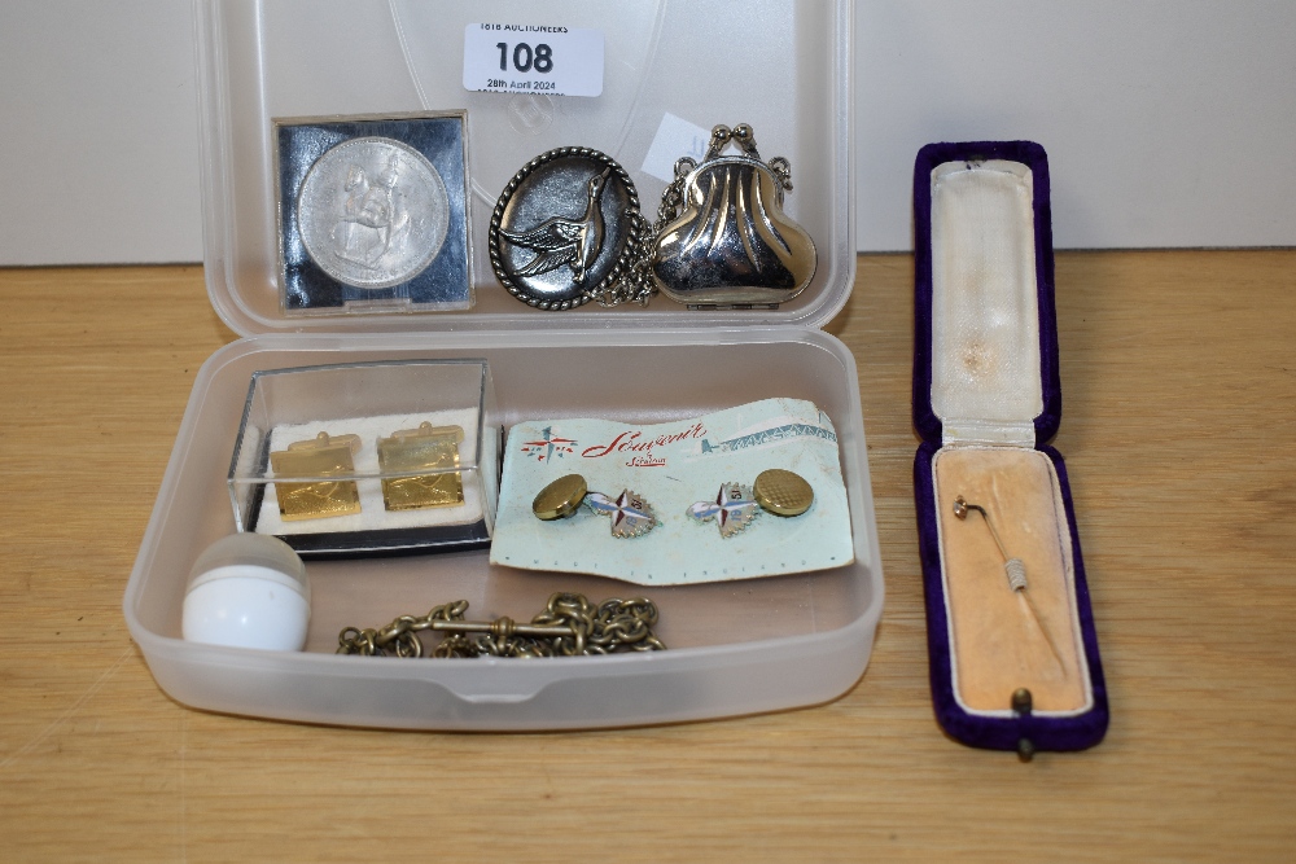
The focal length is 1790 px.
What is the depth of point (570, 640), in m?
0.401
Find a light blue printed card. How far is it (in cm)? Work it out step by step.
Location: (674, 495)
Edges: (500, 503), (845, 490)
Size in the image = √((845 - 500)² + (503 - 490)²) = 345 px
Physical size ≈ 8.4 cm
Distance = focal length × physical size / size in the image = 1790 × 8.4 / 345 = 43.6 cm
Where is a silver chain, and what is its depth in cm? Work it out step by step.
Location: (516, 637)
Edges: (340, 640), (656, 622)
Size in the image = √((656 - 340)² + (640 - 622)²) = 317 px
Physical size ≈ 7.1 cm
Distance = focal length × physical size / size in the image = 1790 × 7.1 / 317 = 40.1 cm
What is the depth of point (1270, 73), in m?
0.463
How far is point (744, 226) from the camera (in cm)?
43.9
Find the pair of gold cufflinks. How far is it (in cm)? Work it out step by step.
Location: (392, 468)
Edges: (275, 483), (456, 463)
Size in the image = √((456 - 275)² + (483 - 463)²) = 182 px
Physical size ≈ 4.3 cm
Distance = focal length × physical size / size in the image = 1790 × 4.3 / 182 = 42.3 cm
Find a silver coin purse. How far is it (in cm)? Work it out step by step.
Location: (732, 231)
Edges: (731, 305), (736, 126)
Size in the image = √((736 - 731)² + (305 - 126)²) = 179 px
Physical size ≈ 4.4 cm
Distance = focal length × physical size / size in the image = 1790 × 4.4 / 179 = 44.0 cm
